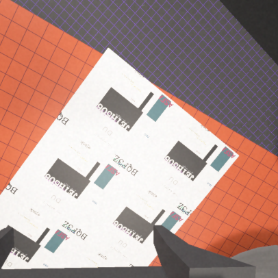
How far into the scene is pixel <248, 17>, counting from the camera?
1173 mm.
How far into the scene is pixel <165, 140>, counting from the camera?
264 mm.
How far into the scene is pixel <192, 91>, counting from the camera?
265 mm.
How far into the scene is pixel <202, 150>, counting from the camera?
277 mm.
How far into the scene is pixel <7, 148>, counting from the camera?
222 mm.
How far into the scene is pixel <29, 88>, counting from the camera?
220 mm.
